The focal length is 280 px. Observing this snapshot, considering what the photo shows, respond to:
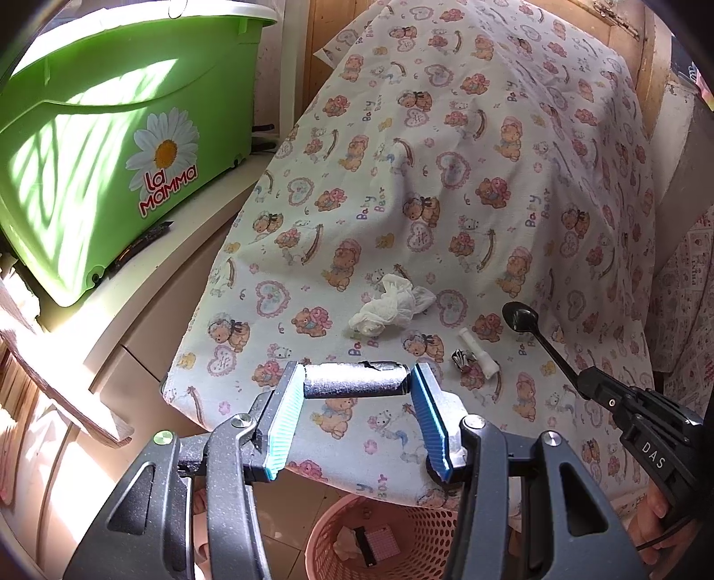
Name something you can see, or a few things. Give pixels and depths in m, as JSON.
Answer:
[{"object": "bear-print cloth", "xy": [446, 179], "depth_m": 0.227}, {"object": "shiny wrapper scrap", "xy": [461, 358], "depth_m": 0.218}, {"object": "crumpled white tissue", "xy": [391, 306], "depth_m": 0.228}, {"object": "spoon", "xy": [520, 318], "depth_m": 0.213}, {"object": "pink perforated basket", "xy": [415, 527], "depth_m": 0.403}, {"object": "dark grey roll", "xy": [355, 380], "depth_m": 0.120}]

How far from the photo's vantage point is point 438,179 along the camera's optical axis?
23.0cm

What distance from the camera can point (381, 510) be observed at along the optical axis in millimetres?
441

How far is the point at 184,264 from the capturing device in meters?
0.282

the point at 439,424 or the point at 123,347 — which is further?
the point at 123,347

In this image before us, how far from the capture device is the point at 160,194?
0.253 metres

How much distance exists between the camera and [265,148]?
43.2 cm

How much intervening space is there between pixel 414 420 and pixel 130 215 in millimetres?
349

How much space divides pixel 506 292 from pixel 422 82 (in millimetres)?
243

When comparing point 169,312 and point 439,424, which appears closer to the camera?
point 439,424

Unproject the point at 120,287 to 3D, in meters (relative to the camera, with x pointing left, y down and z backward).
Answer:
(0.248, -0.011, -0.211)

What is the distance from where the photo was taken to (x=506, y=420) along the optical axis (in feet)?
0.620

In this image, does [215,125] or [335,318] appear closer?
[335,318]

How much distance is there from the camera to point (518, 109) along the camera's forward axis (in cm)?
18.6

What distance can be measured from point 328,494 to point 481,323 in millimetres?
473

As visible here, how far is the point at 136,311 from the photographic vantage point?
0.711ft

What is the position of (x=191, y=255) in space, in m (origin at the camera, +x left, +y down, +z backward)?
(0.200, -0.052, -0.289)

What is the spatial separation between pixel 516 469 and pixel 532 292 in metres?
0.211
